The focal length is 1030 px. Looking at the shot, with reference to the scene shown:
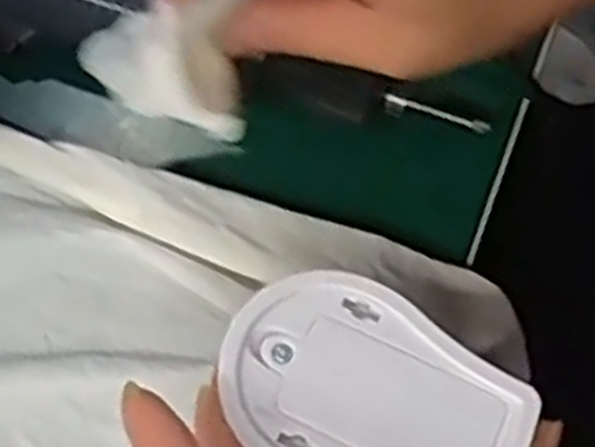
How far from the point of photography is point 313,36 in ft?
0.985

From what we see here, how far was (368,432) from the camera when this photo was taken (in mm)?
294

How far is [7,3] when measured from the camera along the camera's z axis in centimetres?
37.7

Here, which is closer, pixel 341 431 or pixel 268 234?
pixel 341 431

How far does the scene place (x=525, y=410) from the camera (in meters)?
0.297

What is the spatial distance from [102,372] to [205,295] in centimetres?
4.4

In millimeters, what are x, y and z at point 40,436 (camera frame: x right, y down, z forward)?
(-87, 72, 346)

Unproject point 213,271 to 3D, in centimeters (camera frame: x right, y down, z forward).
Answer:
(-2.9, 1.7, 35.8)

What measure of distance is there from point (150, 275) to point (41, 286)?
0.128 ft

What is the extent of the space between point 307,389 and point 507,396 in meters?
0.057

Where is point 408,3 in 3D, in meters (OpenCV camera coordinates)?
(0.030, -0.058, 0.273)

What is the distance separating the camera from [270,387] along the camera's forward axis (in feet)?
0.973

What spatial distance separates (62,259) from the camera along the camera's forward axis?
363 millimetres

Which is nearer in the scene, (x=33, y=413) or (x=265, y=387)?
(x=265, y=387)

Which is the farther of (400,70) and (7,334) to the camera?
(7,334)

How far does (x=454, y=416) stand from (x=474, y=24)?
11.0cm

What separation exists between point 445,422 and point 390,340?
0.028 m

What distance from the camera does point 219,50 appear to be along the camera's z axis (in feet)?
1.011

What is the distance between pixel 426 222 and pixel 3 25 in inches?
6.84

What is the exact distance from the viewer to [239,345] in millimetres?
299

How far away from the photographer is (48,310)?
361mm
